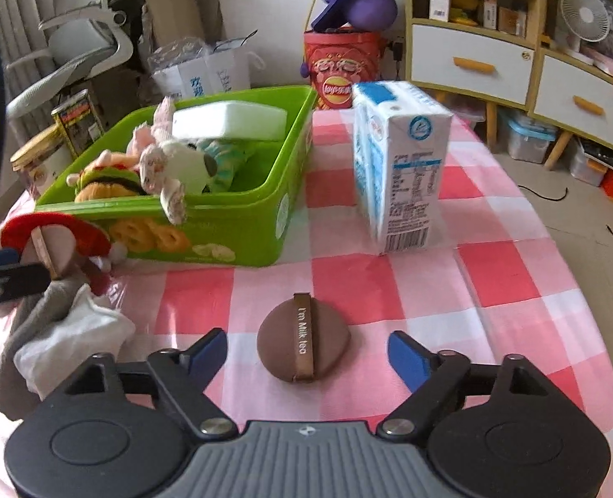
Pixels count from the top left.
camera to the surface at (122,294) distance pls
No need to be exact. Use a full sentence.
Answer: The depth of the surface at (122,294) is 0.21 m.
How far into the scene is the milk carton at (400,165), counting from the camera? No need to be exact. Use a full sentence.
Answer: From the viewpoint of this photo, the milk carton at (400,165) is 0.16 m away.
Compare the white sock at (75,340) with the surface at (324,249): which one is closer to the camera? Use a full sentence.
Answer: The nearer to the camera, of the white sock at (75,340) and the surface at (324,249), is the white sock at (75,340).
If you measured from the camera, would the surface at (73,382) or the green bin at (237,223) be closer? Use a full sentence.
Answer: Of the surface at (73,382) and the green bin at (237,223), the camera is closer to the surface at (73,382).
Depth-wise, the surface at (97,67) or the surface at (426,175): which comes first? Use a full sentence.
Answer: Of the surface at (97,67) and the surface at (426,175), the shallower in depth is the surface at (426,175).
